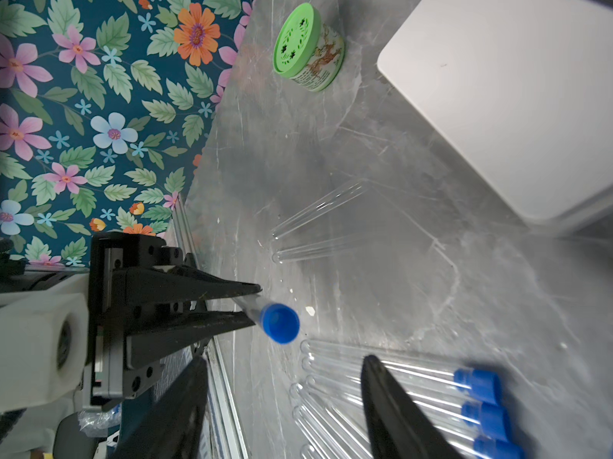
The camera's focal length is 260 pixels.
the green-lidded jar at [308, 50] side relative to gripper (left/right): right
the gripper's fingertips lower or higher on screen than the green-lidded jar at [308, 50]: lower
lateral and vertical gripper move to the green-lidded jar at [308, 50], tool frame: right by 1 inch, then up by 5 inches
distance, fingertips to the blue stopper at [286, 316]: 3 inches
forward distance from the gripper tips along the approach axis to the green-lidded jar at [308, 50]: 9 inches
